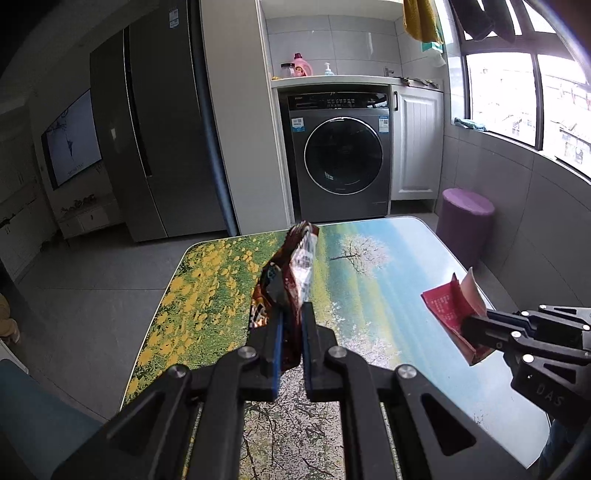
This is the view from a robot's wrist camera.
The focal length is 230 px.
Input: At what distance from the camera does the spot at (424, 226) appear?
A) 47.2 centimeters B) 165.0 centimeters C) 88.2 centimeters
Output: A
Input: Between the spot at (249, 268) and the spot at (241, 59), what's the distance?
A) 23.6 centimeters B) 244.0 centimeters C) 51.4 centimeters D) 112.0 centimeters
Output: D
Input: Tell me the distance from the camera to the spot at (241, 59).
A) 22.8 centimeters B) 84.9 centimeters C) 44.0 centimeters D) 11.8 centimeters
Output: B
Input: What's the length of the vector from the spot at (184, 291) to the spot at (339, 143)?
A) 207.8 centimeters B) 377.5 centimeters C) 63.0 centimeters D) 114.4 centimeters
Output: D
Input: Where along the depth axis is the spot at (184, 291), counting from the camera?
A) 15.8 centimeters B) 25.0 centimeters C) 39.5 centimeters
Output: C
